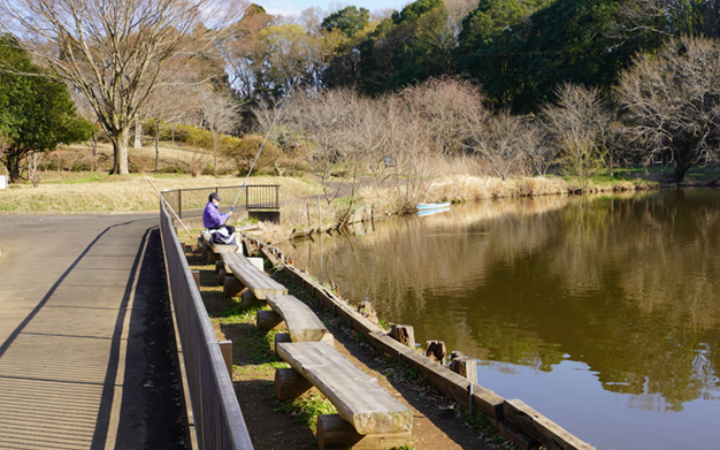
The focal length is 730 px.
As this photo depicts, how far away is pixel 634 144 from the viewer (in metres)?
47.2

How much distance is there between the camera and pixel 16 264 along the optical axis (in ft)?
50.0

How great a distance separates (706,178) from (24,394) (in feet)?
152

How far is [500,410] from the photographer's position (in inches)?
236

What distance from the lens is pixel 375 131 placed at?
3109 cm

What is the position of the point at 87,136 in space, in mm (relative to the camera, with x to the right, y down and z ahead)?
(-13364, -4353, 36654)

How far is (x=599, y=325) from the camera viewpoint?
12.7 m

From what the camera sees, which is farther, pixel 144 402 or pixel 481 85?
pixel 481 85

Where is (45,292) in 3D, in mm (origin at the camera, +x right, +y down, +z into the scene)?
(-5138, 1115, 12164)

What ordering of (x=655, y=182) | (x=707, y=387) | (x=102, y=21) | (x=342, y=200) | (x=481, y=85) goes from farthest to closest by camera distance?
(x=481, y=85)
(x=655, y=182)
(x=102, y=21)
(x=342, y=200)
(x=707, y=387)

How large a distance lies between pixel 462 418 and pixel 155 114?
3769cm

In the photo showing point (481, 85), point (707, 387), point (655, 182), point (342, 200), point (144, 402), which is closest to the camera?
point (144, 402)

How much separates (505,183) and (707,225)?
14.6 meters

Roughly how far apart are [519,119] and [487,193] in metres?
14.0

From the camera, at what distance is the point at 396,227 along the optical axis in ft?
91.9

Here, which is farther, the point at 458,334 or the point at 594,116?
the point at 594,116

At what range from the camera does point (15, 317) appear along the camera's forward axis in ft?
34.0

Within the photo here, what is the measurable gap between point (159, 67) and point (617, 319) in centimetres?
2721

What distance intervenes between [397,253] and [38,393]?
15.0m

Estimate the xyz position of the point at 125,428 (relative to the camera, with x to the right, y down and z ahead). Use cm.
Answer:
(-195, 171, 618)

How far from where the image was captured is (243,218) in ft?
82.4

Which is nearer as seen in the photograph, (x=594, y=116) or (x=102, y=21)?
(x=102, y=21)

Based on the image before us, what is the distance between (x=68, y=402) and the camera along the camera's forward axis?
6827 millimetres
